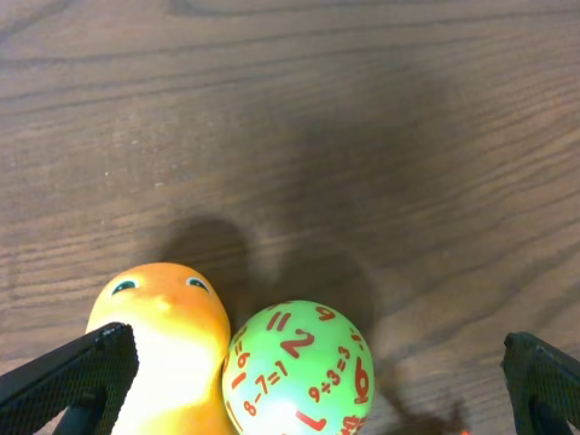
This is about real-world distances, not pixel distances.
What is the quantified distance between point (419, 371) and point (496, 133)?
0.147 meters

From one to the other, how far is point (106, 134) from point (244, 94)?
88 millimetres

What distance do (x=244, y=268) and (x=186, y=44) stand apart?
0.504ft

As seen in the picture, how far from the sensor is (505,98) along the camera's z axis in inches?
9.25

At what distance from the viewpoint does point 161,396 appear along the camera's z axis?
159mm

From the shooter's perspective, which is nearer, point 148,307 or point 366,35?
point 148,307

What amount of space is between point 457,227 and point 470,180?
0.030 meters

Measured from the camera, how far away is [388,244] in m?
0.219

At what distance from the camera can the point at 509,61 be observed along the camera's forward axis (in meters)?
0.241

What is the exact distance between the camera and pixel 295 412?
5.62 inches

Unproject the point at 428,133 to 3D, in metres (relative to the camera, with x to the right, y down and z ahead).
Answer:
(0.085, -0.051, 0.233)

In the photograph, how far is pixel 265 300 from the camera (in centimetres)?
21.7

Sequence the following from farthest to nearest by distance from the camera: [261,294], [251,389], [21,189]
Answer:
[21,189] > [261,294] > [251,389]

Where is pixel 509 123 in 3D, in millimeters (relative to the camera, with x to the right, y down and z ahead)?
(135, -58, 231)

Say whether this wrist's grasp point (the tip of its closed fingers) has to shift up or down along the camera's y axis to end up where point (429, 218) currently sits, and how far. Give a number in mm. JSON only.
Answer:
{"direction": "up", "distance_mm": 34}

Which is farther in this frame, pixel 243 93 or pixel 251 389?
pixel 243 93

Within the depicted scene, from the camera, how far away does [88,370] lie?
3.21 inches

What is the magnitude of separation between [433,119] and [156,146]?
0.559 feet

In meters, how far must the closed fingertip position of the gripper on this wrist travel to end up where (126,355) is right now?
0.046

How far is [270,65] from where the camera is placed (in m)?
0.252

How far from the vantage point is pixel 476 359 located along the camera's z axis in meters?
0.201

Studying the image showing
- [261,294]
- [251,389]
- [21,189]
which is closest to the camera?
[251,389]

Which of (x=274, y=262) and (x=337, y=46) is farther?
(x=337, y=46)

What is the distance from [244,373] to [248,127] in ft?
0.482

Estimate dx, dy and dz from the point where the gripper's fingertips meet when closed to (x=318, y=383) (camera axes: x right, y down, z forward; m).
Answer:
(0.004, 0.027, 0.051)

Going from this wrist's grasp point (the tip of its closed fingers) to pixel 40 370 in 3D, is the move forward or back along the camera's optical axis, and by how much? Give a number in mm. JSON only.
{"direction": "back", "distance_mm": 20}

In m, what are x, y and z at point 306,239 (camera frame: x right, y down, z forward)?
(0.010, 0.013, 0.223)
